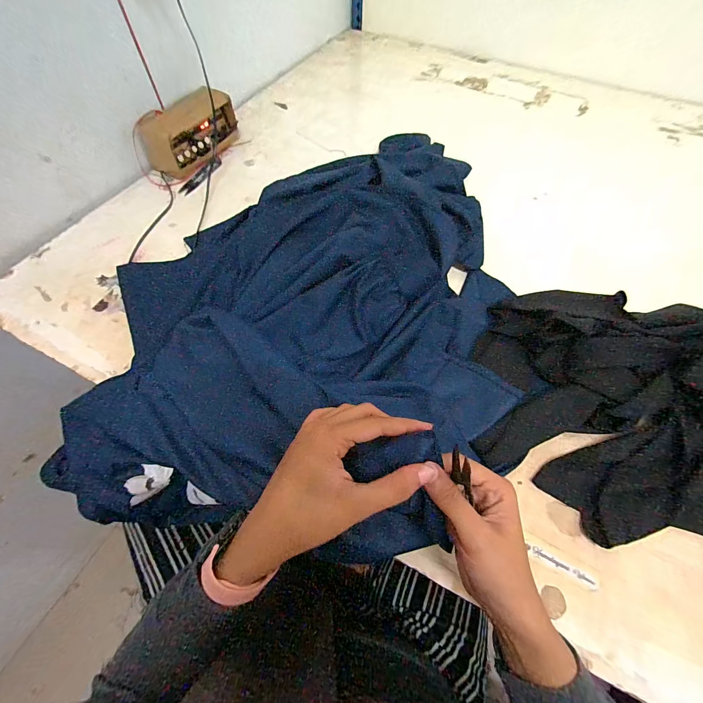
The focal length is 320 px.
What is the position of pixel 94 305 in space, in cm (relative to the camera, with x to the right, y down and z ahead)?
(-37.3, -6.6, 46.9)

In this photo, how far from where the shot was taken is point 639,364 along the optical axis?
1.265 ft

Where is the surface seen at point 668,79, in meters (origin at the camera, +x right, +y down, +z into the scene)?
(0.844, -0.726, 0.863)

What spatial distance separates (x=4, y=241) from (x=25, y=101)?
0.663 feet

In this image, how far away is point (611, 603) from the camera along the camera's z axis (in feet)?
1.052

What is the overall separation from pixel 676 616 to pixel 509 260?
0.468 meters

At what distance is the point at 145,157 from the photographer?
0.591 metres

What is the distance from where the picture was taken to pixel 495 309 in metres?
0.466

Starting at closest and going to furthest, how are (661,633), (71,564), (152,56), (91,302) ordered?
1. (661,633)
2. (91,302)
3. (152,56)
4. (71,564)

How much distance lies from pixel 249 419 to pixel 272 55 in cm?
91.2

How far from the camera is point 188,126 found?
594 mm

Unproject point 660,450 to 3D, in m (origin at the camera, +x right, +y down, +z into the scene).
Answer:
(0.356, 0.114, 0.372)

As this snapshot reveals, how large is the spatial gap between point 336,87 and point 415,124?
0.900ft

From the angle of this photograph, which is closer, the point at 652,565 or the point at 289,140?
the point at 652,565

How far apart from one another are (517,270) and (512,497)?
15.48 inches

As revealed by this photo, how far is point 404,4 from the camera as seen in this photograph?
0.927 metres

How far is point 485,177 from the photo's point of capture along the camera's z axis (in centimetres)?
62.4

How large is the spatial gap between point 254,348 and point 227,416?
0.282 ft

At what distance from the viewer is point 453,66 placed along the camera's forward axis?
0.866m

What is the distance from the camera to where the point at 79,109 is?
0.486 meters

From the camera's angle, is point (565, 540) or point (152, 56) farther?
point (152, 56)

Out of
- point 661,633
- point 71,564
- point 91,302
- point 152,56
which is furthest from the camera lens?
point 71,564

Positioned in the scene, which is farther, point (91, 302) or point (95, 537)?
point (95, 537)
